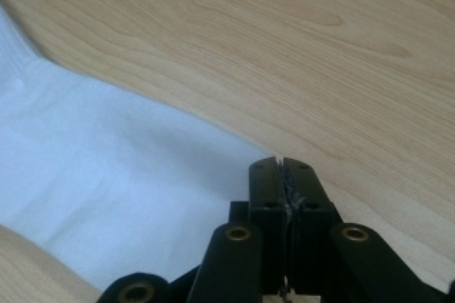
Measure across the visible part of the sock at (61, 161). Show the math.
Real size ≈ 9.1 cm
Edge pixels: (21, 233), (105, 83)
Size in pixels = √((105 - 21)² + (233 - 83)²) = 172 px
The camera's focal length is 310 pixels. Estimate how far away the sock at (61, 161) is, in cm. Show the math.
Depth = focal length × real size / size in pixels = 310 × 9.1 / 172 = 16.4 cm
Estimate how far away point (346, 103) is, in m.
0.188
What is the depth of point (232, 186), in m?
0.162
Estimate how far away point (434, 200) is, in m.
0.165
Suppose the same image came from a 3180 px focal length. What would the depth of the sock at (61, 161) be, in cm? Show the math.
Depth = focal length × real size / size in pixels = 3180 × 9.1 / 172 = 168.2 cm
